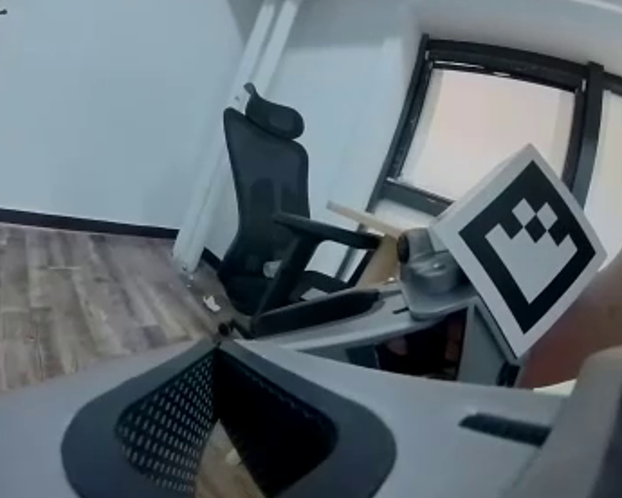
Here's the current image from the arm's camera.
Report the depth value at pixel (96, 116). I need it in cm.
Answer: 104.7 cm
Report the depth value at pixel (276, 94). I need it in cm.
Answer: 154.1 cm
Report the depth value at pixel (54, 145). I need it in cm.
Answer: 93.4 cm
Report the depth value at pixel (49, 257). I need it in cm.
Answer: 91.5 cm
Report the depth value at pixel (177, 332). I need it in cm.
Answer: 103.9 cm
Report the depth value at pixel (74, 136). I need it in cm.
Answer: 100.1 cm
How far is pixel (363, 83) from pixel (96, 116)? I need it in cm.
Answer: 145.7 cm
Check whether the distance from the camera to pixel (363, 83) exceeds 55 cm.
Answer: yes
